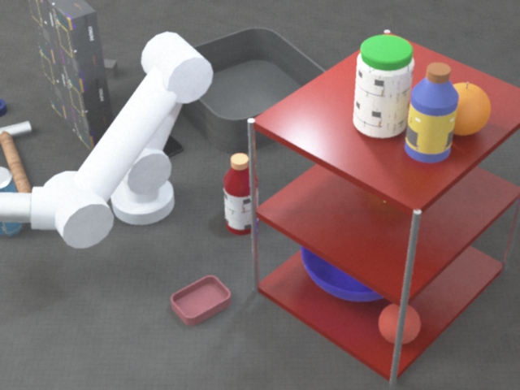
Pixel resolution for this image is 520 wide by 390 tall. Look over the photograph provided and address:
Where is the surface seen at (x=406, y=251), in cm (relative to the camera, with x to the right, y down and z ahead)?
(21.9, 8.4, 128.5)

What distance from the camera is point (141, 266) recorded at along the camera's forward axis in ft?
5.02

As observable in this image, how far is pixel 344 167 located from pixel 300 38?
996 mm

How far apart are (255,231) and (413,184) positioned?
334mm

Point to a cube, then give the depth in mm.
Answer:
(110,68), 1955 mm

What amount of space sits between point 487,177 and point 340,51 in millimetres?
734

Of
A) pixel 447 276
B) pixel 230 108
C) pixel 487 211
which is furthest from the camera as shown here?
pixel 230 108

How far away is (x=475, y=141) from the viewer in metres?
1.20

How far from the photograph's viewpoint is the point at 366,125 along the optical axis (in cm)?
119.3

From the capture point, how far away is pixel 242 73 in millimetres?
1979

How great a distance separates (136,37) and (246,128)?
0.54 metres

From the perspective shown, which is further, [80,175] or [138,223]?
[138,223]

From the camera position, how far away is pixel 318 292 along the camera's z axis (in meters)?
1.46

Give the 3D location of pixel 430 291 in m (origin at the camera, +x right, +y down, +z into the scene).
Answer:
(0.288, 0.163, 1.459)

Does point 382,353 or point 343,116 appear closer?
point 343,116

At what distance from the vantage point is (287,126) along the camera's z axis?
123.0 cm

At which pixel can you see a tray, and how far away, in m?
(201,300), 1.465 m

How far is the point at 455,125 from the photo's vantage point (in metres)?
1.18

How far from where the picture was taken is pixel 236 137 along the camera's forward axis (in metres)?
1.73
